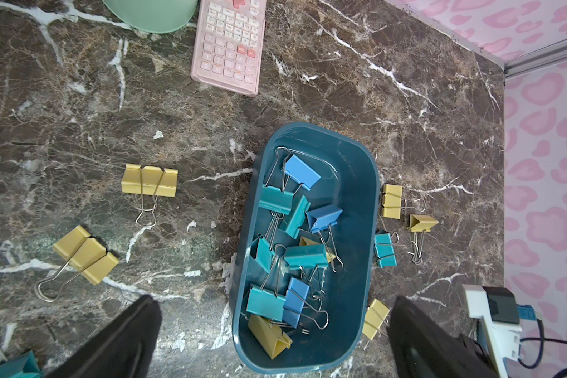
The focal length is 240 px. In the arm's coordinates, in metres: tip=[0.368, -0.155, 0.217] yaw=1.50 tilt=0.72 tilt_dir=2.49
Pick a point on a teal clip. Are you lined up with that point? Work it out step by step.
Teal clip: at (291, 223)
Spot straight below the gripper: (197, 239)
Error right in the picture ≈ 0.112 m
Error up in the picture ≈ 0.013 m
Picture right, in the arm's axes = (cos(yaw), sin(yaw)) = (cos(1.50), sin(1.50)) = (0.071, 0.997)
Picture up, in the arm's axes = (-sin(yaw), cos(yaw)) = (-0.997, 0.071)
Move = error right * picture right + error up * picture up = 0.112 * (0.071, 0.997) + 0.013 * (-0.997, 0.071) = (-0.005, 0.113) m
Goal = tip + move = (0.368, -0.155) + (-0.005, 0.113) = (0.363, -0.042) m
Length of the move = sqrt((-0.005)^2 + 0.113^2) = 0.113 m
Lined up (within 0.02 m)? 0.113 >= 0.02, so no
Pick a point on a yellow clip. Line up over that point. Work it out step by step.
Yellow clip: at (274, 340)
Spot straight below the gripper: (197, 239)
Error right in the picture ≈ 0.074 m
Error up in the picture ≈ -0.096 m
Picture right, in the arm's axes = (cos(yaw), sin(yaw)) = (cos(1.50), sin(1.50)) = (0.071, 0.997)
Picture up, in the arm's axes = (-sin(yaw), cos(yaw)) = (-0.997, 0.071)
Move = error right * picture right + error up * picture up = 0.074 * (0.071, 0.997) + (-0.096) * (-0.997, 0.071) = (0.101, 0.067) m
Goal = tip + move = (0.368, -0.155) + (0.101, 0.067) = (0.469, -0.088) m
Length of the move = sqrt(0.101^2 + 0.067^2) = 0.121 m
Lined up before moving (within 0.02 m)? 0.121 >= 0.02, so no
